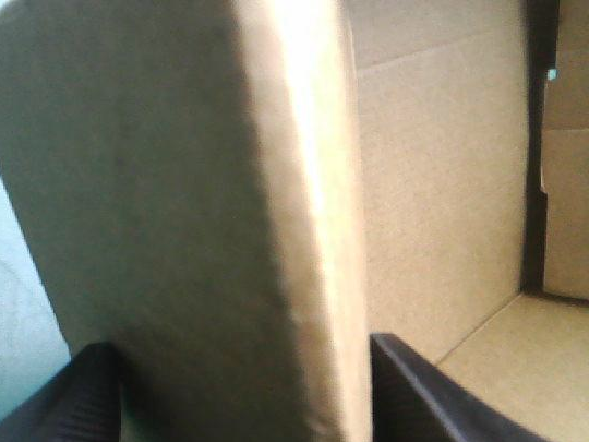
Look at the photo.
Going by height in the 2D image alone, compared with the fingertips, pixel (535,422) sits lower.
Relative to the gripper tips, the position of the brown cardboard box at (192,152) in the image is higher.
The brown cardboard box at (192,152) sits 2.5 in from the gripper's fingertips.
